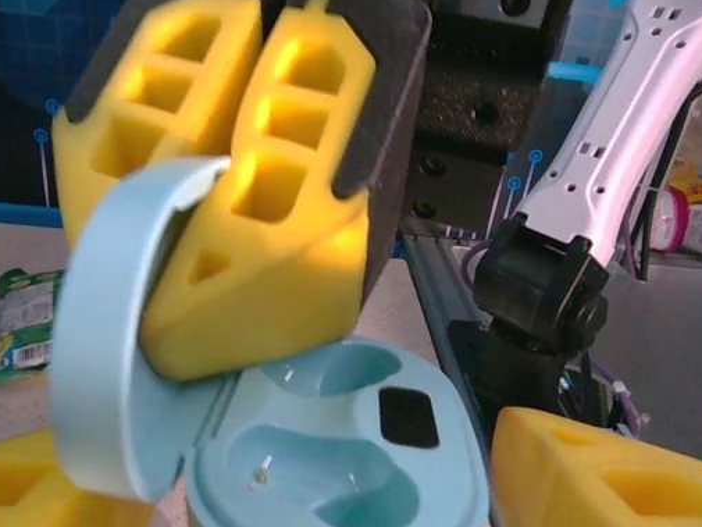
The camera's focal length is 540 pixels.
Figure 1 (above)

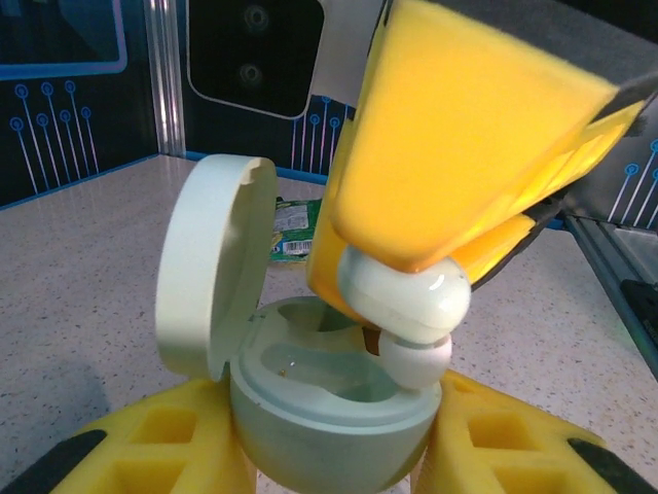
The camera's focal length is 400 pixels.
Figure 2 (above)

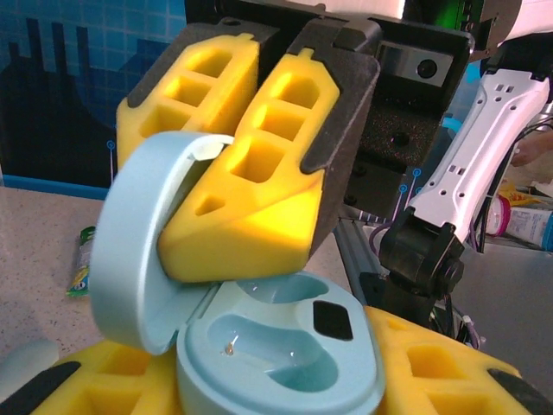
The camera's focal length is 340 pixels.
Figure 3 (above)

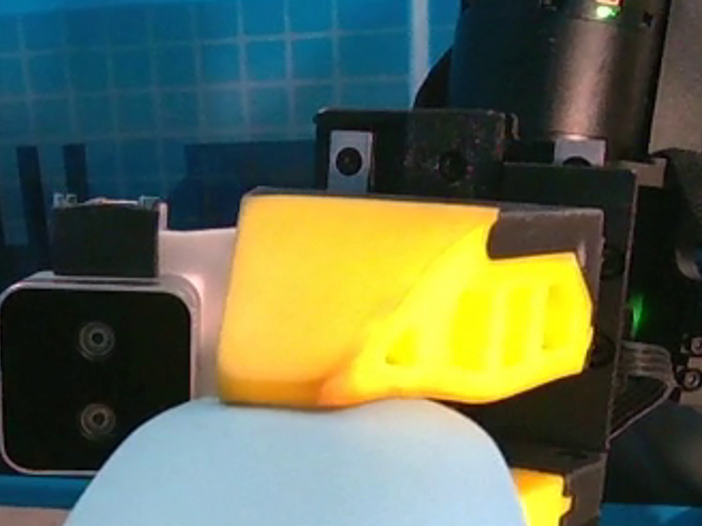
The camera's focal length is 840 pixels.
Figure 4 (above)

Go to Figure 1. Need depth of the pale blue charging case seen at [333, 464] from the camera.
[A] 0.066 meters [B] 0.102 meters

[A] 0.066 meters

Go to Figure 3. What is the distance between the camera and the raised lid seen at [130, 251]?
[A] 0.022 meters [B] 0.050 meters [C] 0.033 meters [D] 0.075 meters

[B] 0.050 meters

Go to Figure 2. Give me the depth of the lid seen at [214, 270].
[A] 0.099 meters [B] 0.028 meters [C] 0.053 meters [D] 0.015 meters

[C] 0.053 meters

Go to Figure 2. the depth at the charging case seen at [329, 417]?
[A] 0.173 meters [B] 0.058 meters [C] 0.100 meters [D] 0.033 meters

[B] 0.058 meters

